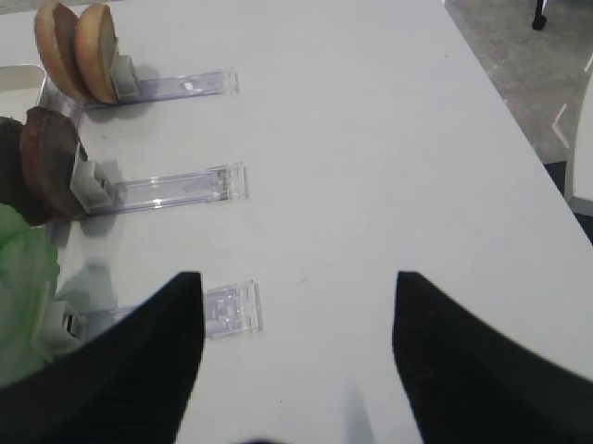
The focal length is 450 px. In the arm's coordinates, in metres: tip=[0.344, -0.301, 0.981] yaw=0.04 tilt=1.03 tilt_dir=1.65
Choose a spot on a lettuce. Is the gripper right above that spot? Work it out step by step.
Lettuce: at (23, 278)
Going straight down, the gripper lands: below the picture
Gap right in the picture: about -0.176 m
Gap up in the picture: about 0.081 m
Picture right, in the arm's axes = (cos(yaw), sin(yaw)) = (cos(0.04), sin(0.04)) = (0.999, 0.040)
Picture up, in the arm's axes = (-sin(yaw), cos(yaw)) = (-0.040, 0.999)
Move = gap right * picture right + gap up * picture up = -0.176 * (0.999, 0.040) + 0.081 * (-0.040, 0.999) = (-0.179, 0.074) m
New position = tip + move = (0.344, -0.301) + (-0.179, 0.074) = (0.165, -0.227) m
Length of the move = sqrt((-0.179)^2 + 0.074^2) = 0.194 m
Lined up (within 0.02 m)? 0.194 >= 0.02, so no
